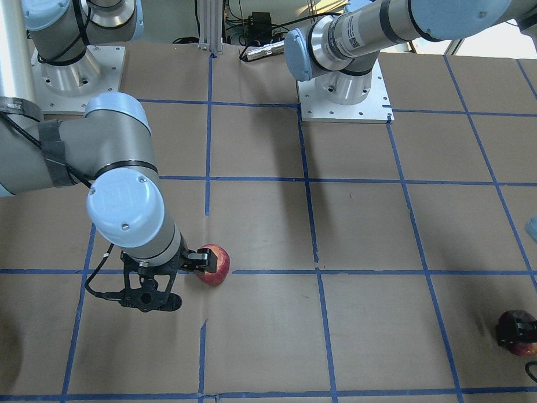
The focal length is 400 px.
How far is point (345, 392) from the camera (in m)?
0.748
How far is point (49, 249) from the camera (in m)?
0.863
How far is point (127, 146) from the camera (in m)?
0.467
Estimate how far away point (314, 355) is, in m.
0.777
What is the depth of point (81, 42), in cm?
95.7
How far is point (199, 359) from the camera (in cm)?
76.8
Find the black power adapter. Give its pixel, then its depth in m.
(259, 26), 2.220 m
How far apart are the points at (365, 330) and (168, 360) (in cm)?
38.9
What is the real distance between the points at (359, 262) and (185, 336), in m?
0.400
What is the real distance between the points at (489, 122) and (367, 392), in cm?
81.0
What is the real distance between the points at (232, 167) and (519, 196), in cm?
70.7
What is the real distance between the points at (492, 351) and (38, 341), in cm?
88.4
